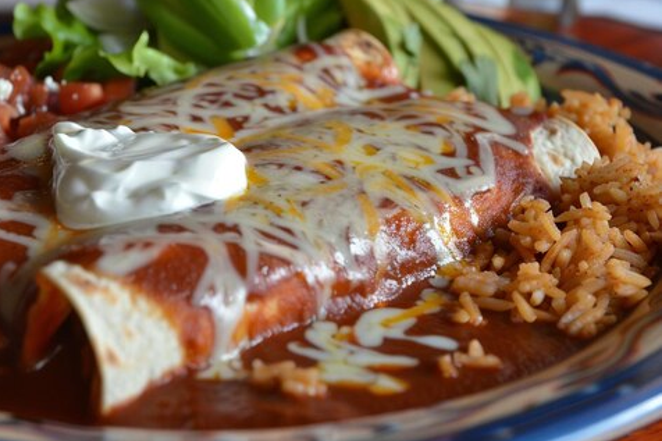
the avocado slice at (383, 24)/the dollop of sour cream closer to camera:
The dollop of sour cream
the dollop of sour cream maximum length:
1.9 inches
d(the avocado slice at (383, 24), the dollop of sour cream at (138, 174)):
6.7 inches
